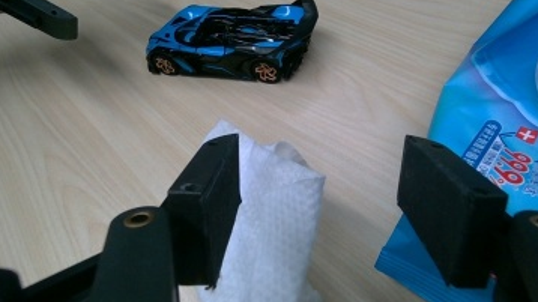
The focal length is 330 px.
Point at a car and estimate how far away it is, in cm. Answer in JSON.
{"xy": [233, 32], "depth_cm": 24.7}
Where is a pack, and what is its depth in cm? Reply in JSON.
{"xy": [528, 96], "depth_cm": 13.4}
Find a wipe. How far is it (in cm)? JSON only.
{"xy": [275, 230], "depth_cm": 13.5}
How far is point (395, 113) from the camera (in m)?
0.211
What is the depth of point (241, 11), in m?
0.259
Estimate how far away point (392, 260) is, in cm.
13.1
